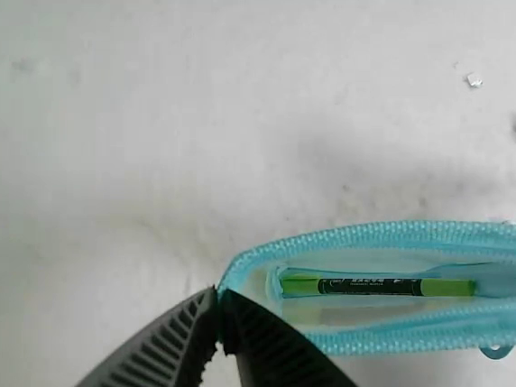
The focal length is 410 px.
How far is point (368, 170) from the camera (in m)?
0.289
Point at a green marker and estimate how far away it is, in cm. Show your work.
Location: (297, 285)
Opposite edges: (281, 285), (474, 285)
Apparent size = 474 - 281 = 193 px
Real size ≈ 8.5 cm
Distance = focal length * real size / apparent size = 410 * 8.5 / 193 = 18.1 cm
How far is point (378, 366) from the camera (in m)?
0.281
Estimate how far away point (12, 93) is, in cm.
31.7
